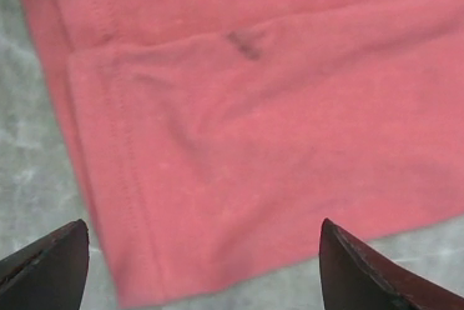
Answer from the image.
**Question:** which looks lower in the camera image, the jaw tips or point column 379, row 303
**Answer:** Point column 379, row 303.

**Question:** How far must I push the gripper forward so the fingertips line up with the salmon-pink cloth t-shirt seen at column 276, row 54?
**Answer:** About 9.3 centimetres.

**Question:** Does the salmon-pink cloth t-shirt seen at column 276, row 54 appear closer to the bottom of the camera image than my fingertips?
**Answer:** No.

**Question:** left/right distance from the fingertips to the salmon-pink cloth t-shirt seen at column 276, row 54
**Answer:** Right 3.0 centimetres.

